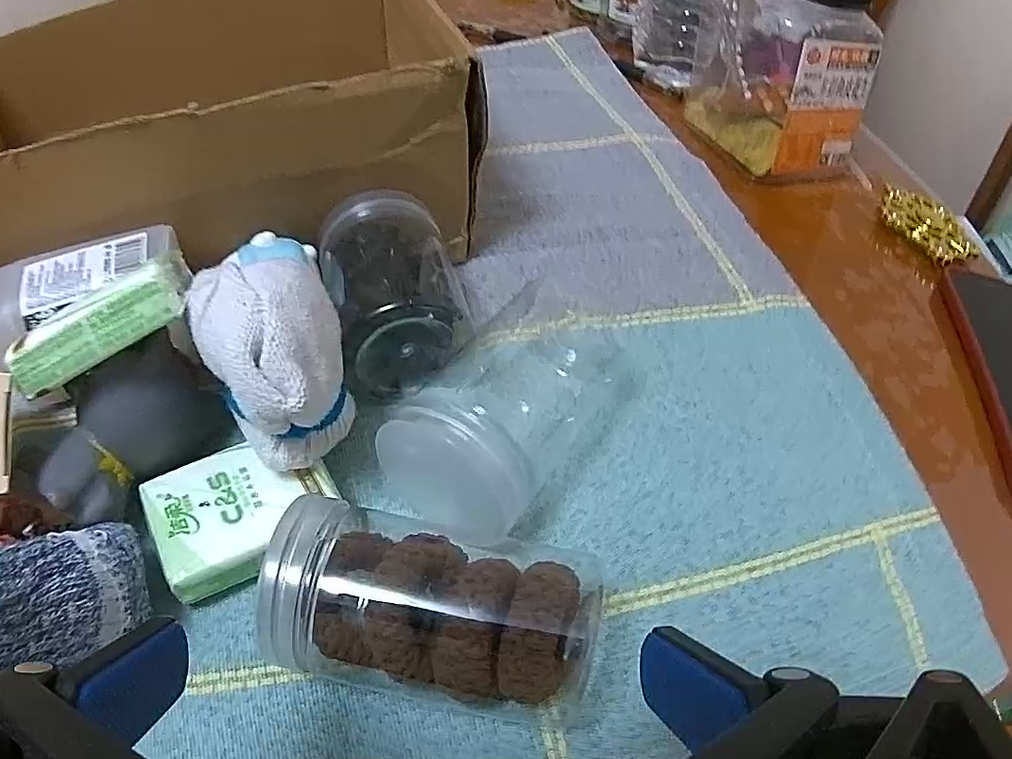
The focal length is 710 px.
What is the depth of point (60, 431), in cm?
22.9
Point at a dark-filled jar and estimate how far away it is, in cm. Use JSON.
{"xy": [394, 290], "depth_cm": 25.1}
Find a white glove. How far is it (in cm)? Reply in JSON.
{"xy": [276, 337], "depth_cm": 19.5}
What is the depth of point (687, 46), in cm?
41.5
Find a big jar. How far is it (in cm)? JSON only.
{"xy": [791, 54], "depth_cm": 29.6}
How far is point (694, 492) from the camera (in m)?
0.245
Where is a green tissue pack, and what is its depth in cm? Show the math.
Location: (214, 522)
Endpoints: (156, 548), (328, 475)
Span in pixels = sqrt((328 - 156)^2 + (548 - 475)^2) = 187 px
Actual span: about 6.3 cm
Distance from the camera = focal length * actual span / span in pixels = 710 * 6.3 / 187 = 23.9 cm
